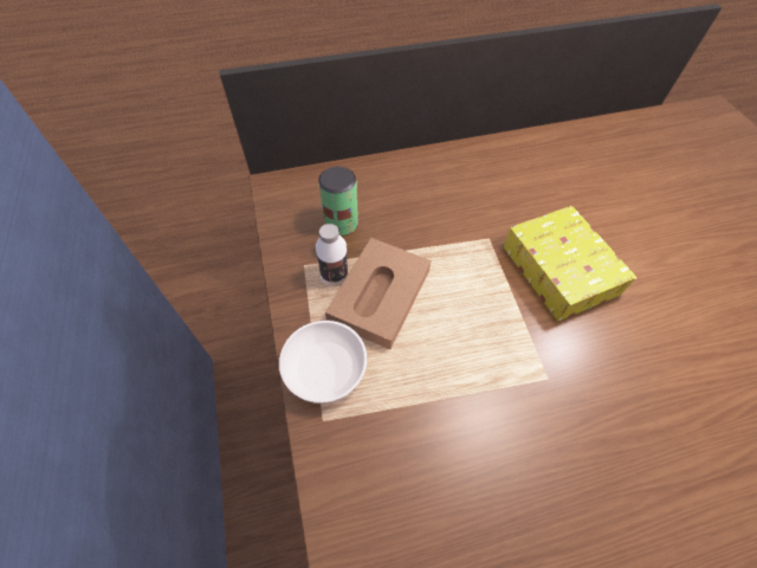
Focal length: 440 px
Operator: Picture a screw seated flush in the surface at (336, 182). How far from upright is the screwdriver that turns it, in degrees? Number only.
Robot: 0
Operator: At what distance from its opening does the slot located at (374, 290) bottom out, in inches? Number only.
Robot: 0.9
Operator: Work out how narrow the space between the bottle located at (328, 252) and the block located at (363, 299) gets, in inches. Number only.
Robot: 0.3
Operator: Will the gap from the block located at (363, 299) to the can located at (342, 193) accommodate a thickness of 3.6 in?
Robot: No.
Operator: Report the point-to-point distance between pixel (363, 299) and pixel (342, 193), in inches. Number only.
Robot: 7.3
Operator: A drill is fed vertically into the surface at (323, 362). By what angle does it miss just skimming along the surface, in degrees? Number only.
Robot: 90
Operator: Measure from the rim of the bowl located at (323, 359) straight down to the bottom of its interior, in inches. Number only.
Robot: 1.2
